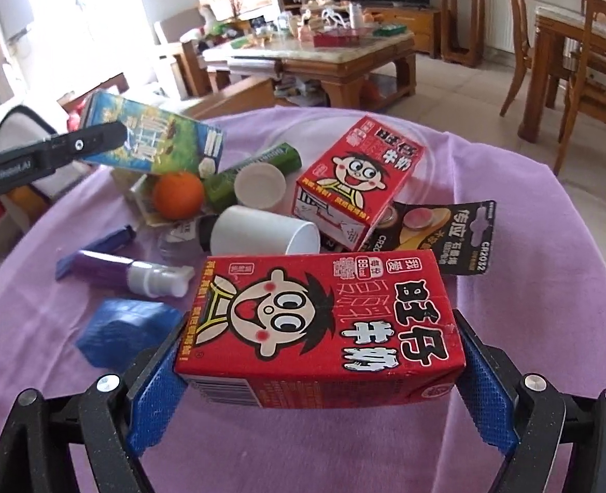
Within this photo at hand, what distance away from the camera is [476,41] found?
2.188 m

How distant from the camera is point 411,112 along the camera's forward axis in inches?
70.94

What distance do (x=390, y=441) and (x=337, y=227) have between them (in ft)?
0.383

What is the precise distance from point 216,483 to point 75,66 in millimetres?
3553

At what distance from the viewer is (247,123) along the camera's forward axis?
0.336m

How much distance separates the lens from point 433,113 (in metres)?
1.763

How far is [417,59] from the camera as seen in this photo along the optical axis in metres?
2.512

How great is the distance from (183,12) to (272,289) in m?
3.802

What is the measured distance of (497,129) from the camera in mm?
1553

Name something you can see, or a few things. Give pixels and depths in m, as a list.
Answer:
- green gum pack (279, 157): 0.250 m
- battery card (440, 234): 0.181 m
- purple spray bottle (119, 270): 0.190 m
- blue crumpled pack (125, 332): 0.149 m
- red milk carton (321, 322): 0.093 m

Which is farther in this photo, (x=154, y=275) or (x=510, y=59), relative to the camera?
(x=510, y=59)

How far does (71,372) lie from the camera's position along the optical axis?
0.532ft

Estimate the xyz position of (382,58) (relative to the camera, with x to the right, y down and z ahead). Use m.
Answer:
(0.447, -1.073, 1.566)

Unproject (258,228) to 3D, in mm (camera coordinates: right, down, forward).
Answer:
(-23, -9, 165)

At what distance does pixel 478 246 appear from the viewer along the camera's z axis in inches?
6.36

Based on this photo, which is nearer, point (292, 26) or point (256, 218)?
point (256, 218)

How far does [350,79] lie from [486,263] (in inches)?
63.36

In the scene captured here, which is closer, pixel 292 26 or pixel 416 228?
pixel 416 228
